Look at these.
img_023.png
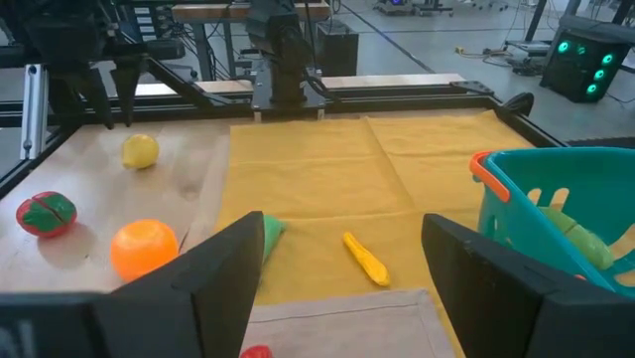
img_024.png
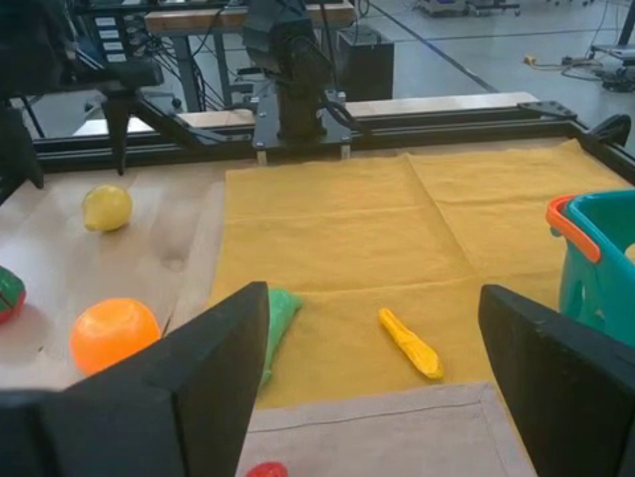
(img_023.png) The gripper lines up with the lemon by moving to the left.
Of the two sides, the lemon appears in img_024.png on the left.
